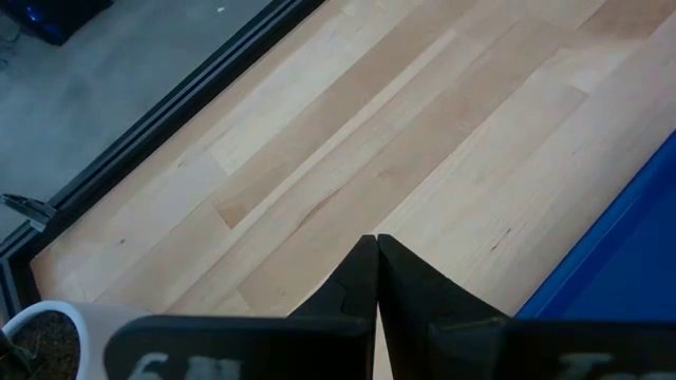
The surface at (502, 82) lies at a distance from the surface at (485, 165) of about 8.6 cm.
Comparing how far the surface at (485, 165) and the surface at (69, 67) are from the camera, the farther is the surface at (69, 67).
From the look of it, the surface at (530, 100) is 29.1 cm from the camera.
Given the surface at (502, 82) and the surface at (349, 299), the farther one from the lens is the surface at (502, 82).
The nearer to the camera, of the surface at (55, 121) and the surface at (519, 179), is the surface at (519, 179).
